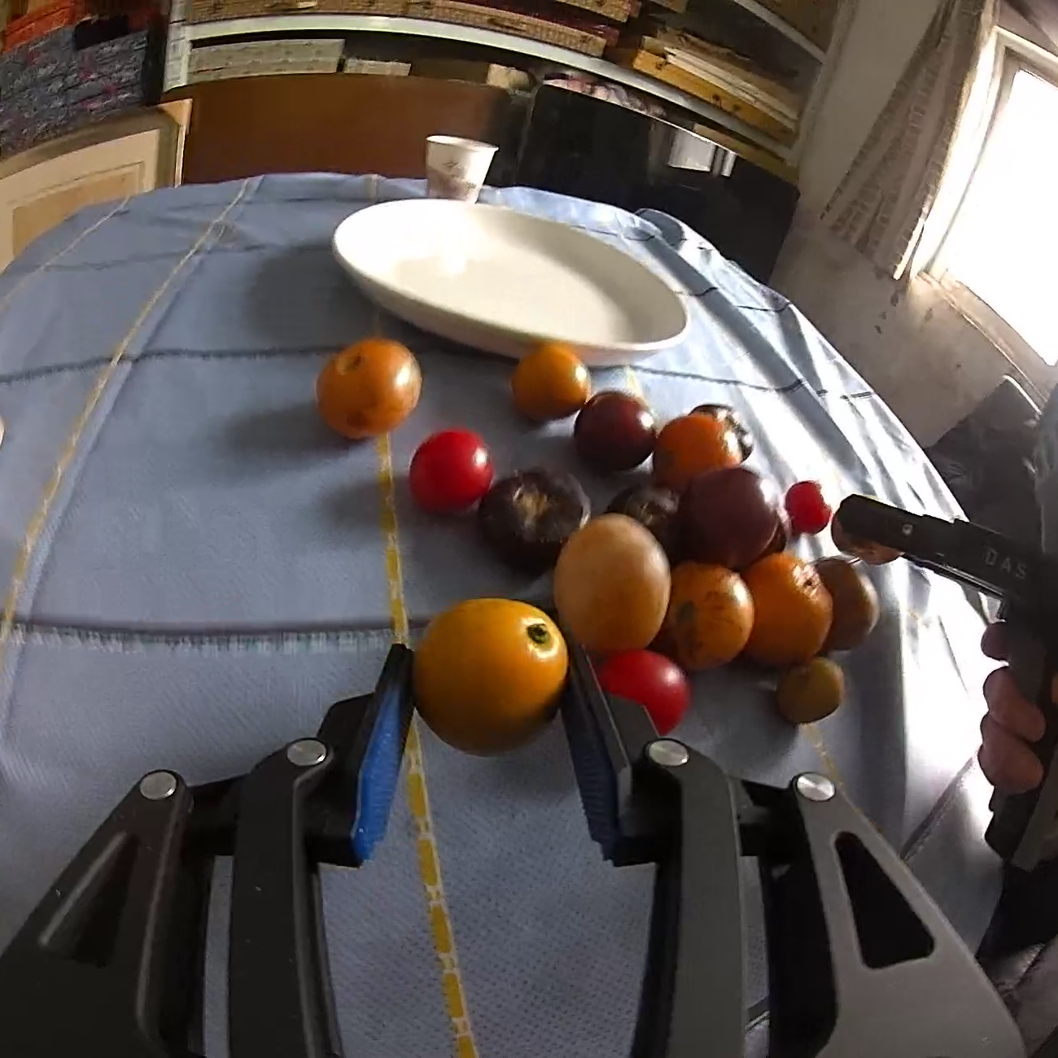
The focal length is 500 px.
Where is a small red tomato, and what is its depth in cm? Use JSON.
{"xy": [449, 465], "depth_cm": 18.4}
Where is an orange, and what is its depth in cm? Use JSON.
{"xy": [368, 387], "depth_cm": 19.2}
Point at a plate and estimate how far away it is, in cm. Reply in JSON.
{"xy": [485, 277], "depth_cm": 34.9}
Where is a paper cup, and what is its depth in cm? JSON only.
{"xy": [458, 163], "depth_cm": 40.8}
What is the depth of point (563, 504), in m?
0.189
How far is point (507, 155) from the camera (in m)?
1.047
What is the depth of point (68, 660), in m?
0.125
